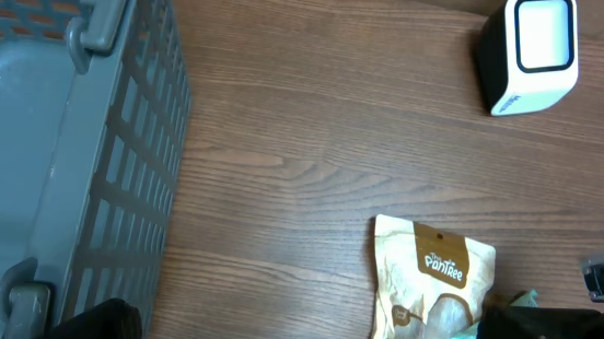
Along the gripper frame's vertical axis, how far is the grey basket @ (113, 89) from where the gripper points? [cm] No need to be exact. 4 centimeters up.
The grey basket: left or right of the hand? Left.
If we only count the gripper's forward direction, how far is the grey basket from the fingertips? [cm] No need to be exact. 10 centimeters.
